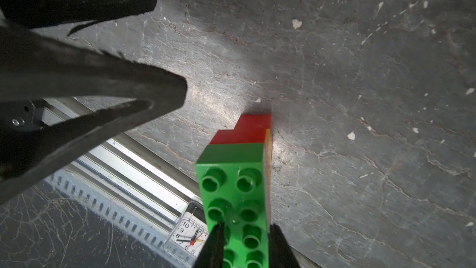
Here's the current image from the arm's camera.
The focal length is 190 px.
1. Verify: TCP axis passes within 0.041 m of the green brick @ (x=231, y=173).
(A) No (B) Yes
B
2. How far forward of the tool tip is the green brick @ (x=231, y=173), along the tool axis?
0.3 in
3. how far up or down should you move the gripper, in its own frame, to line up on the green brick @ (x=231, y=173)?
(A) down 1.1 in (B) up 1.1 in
B
